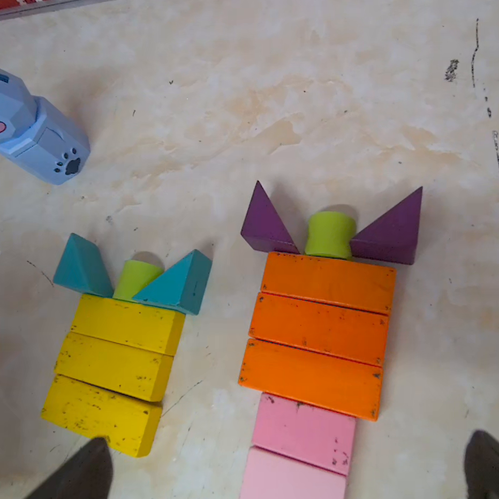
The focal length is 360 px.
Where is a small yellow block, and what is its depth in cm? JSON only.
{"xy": [126, 323], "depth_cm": 27.0}
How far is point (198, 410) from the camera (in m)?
0.249
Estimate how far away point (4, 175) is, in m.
0.386
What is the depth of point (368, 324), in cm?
22.5
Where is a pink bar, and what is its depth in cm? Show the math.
Pixel: (304, 432)
Endpoints: (256, 419), (352, 447)
Apparent size = √((352 − 256)² + (447 − 419)²) = 100 px
Real size ≈ 5.8 cm
Distance from the camera = focal length × real size ÷ apparent size = 360 × 5.8 ÷ 100 = 20.9 cm
